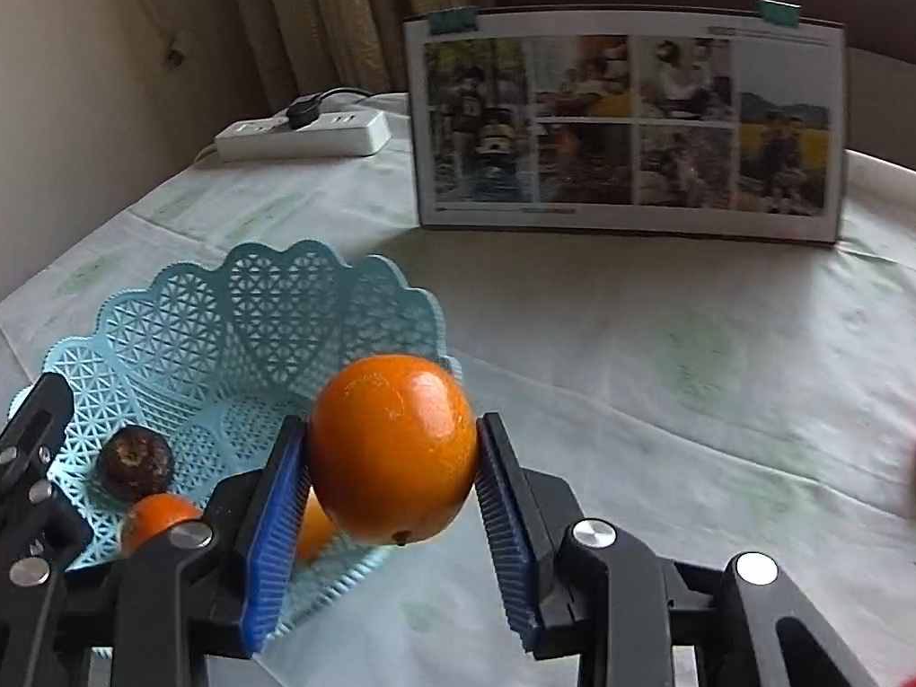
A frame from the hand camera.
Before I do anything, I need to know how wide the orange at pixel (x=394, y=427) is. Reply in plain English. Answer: About 34 millimetres across.
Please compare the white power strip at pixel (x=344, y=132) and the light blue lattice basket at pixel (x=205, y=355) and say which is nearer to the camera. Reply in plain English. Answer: I'd say the light blue lattice basket.
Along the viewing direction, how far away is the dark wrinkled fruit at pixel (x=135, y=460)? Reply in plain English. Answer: The camera is 229 millimetres from the dark wrinkled fruit at pixel (x=135, y=460).
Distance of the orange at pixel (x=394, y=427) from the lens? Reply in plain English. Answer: The camera is 104 millimetres from the orange at pixel (x=394, y=427).
